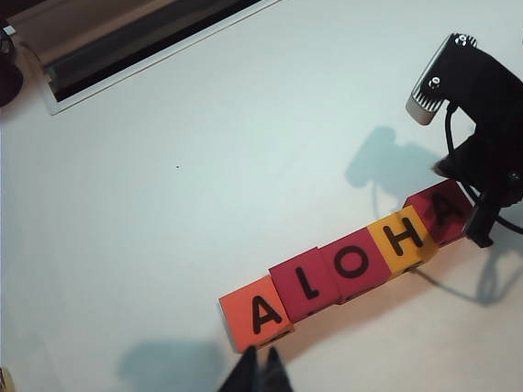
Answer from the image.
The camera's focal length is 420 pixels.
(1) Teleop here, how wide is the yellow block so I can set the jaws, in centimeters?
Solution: 4.9
